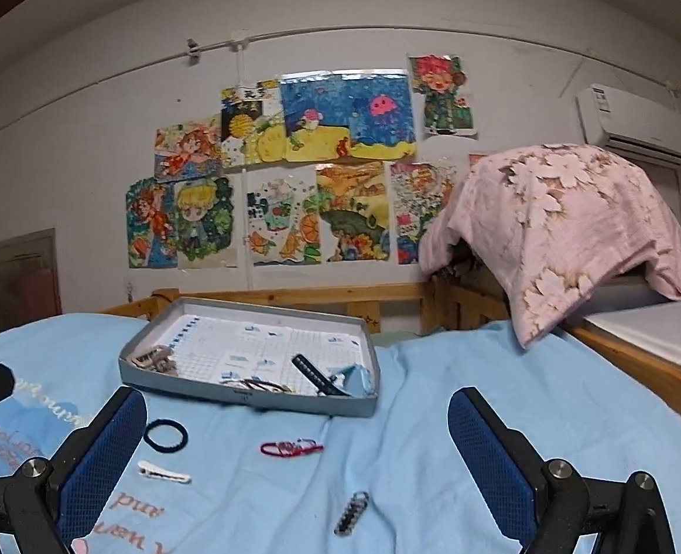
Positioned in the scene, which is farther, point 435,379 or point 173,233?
point 173,233

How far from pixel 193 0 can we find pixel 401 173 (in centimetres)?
129.7

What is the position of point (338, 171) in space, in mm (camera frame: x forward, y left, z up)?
(1301, 1, 390)

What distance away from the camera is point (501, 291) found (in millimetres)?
833

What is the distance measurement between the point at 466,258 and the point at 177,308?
771 mm

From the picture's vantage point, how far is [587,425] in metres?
0.258

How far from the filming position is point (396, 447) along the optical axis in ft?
1.081

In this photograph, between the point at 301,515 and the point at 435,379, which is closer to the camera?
the point at 301,515

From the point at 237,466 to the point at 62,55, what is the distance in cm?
222.7

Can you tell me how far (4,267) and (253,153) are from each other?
1.609 m

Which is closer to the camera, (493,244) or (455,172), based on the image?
(493,244)

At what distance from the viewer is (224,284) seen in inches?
52.97

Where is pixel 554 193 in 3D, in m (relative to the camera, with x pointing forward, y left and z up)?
(0.543, -0.381, 0.147)

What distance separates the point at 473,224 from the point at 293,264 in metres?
0.764

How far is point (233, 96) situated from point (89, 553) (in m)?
1.486

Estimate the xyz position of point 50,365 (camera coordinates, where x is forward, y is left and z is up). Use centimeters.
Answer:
(38.3, 41.3, -12.7)

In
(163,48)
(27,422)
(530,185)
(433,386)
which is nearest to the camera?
(27,422)

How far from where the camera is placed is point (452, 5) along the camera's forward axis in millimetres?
1223

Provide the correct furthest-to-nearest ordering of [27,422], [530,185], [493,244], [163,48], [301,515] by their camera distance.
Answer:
[163,48]
[493,244]
[530,185]
[27,422]
[301,515]

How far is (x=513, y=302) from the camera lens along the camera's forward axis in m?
0.525

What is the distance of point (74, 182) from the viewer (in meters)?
1.324

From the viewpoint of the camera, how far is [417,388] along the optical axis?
0.442 m

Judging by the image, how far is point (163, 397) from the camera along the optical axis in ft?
1.347
